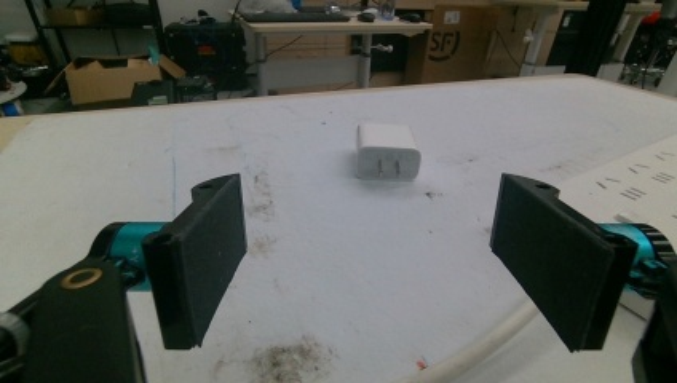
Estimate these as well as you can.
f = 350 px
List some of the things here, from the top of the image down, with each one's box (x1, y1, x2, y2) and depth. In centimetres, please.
- metal shelving rack: [24, 0, 168, 69]; 248.3 cm
- large cardboard box: [406, 5, 498, 85]; 256.3 cm
- black keyboard: [240, 13, 350, 22]; 137.3 cm
- black storage case: [164, 22, 247, 89]; 259.4 cm
- large cardboard box: [62, 56, 185, 105]; 204.4 cm
- black storage case: [131, 80, 176, 107]; 151.7 cm
- white power adapter: [356, 123, 422, 180]; 24.8 cm
- white cable: [398, 298, 540, 383]; 14.7 cm

